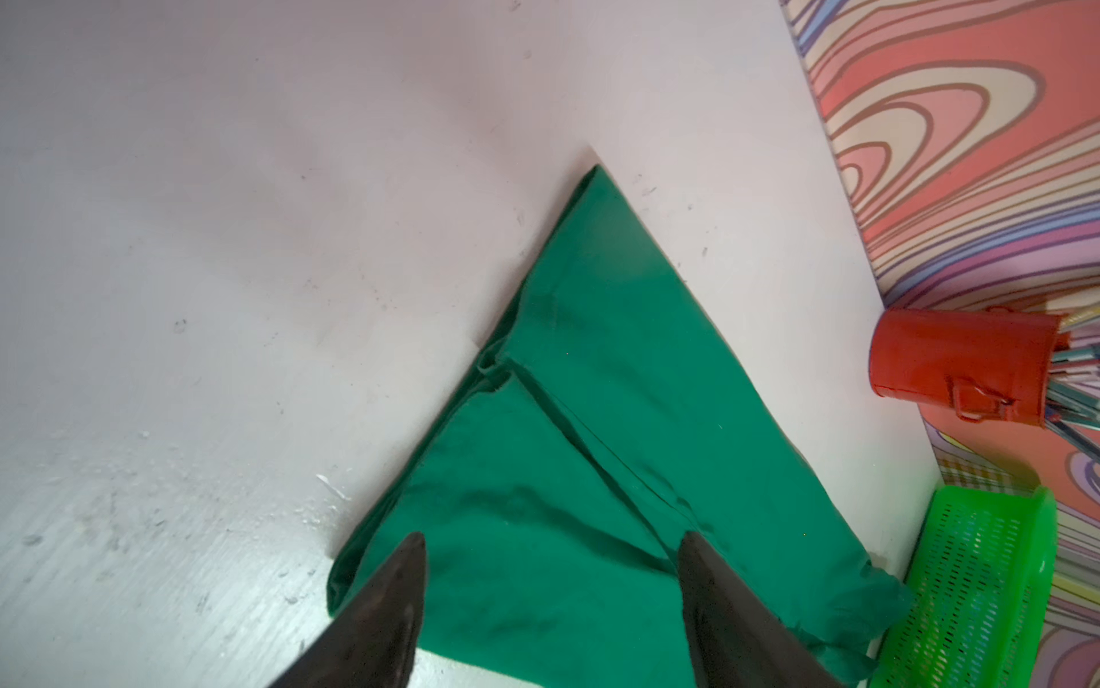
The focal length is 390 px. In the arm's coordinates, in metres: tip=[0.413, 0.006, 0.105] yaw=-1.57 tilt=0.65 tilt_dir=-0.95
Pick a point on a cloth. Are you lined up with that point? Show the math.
Cloth: at (605, 440)
Going straight down, the gripper lands at: (441, 445)
Gap right in the picture ≈ 0.095 m
Gap up in the picture ≈ -0.017 m
Picture right, in the arm's axes = (cos(yaw), sin(yaw)) = (cos(-1.57), sin(-1.57)) = (0.001, -1.000)
Picture up, in the arm's axes = (-sin(yaw), cos(yaw)) = (1.000, 0.001)
Move = gap right × picture right + gap up × picture up = 0.095 × (0.001, -1.000) + (-0.017) × (1.000, 0.001) = (-0.017, -0.095) m
Target = tip + move = (0.413, 0.006) + (-0.017, -0.095) = (0.396, -0.089) m
Distance to move = √((-0.017)² + (-0.095)²) = 0.097 m
Lined up (within 0.02 m)? 0.097 ≥ 0.02, so no
